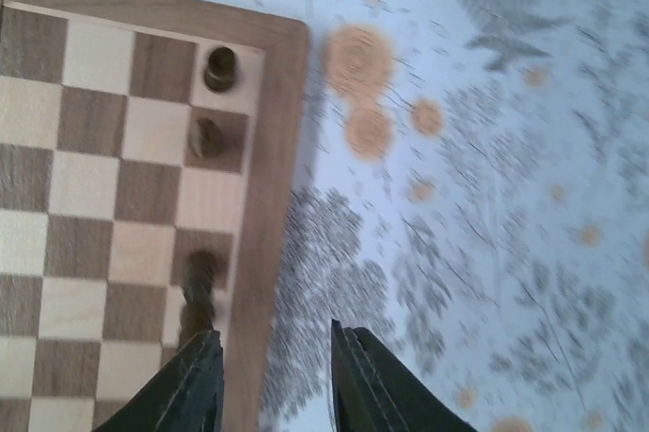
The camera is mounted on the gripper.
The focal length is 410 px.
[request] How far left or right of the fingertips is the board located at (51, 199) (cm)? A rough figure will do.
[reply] Around 11 centimeters to the left.
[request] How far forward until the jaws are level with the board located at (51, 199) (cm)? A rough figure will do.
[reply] Roughly 10 centimeters ahead of the tips.
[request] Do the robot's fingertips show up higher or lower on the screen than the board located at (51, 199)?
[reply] The robot's fingertips are lower in the image.
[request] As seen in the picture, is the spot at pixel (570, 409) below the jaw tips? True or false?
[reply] True.
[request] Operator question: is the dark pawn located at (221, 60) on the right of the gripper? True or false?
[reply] False
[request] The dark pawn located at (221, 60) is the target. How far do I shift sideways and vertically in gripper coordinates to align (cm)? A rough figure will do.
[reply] The gripper should go 3 centimeters to the left and 5 centimeters up.
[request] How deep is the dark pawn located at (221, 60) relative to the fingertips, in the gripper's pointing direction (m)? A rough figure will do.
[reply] About 0.11 meters along the axis.
